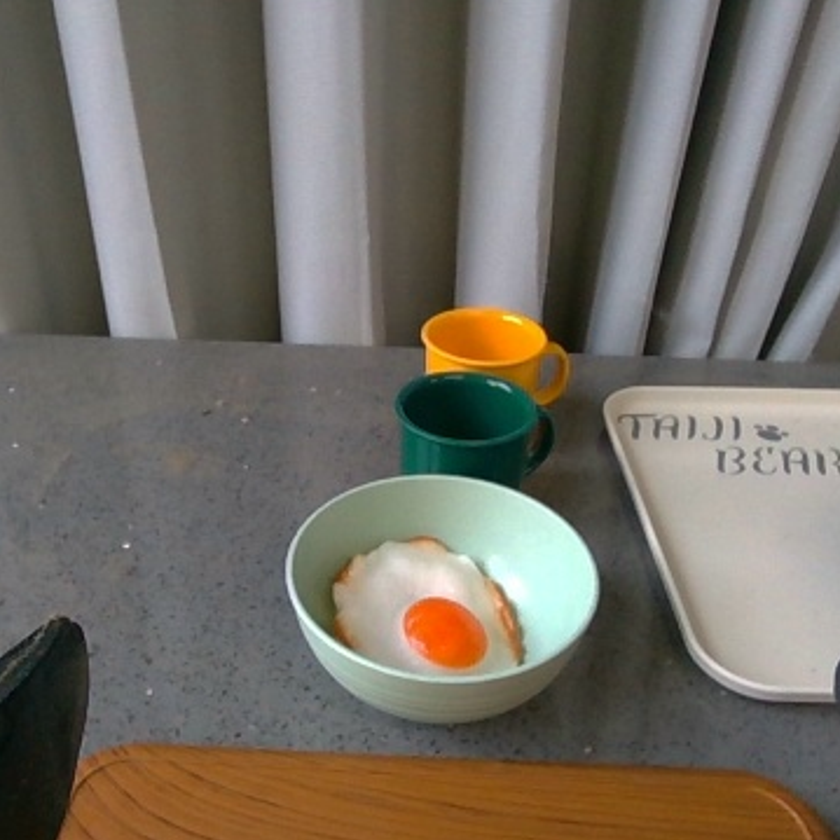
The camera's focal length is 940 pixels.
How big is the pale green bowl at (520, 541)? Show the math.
Real size ~ 12.5 cm
Opposite edges: (291, 598), (597, 598)
Size in pixels = 597 - 291 = 306 px
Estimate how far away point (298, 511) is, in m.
0.520
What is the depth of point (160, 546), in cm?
49.2
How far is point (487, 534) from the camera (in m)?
0.448
